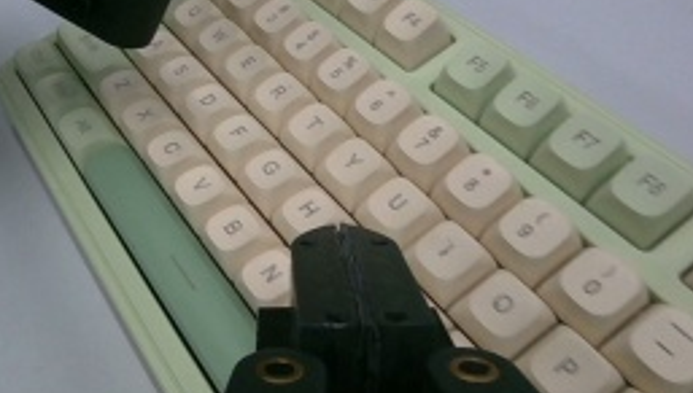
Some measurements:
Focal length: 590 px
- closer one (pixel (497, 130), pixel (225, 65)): pixel (497, 130)
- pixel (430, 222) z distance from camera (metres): 0.154
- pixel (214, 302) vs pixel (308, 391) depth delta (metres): 0.086
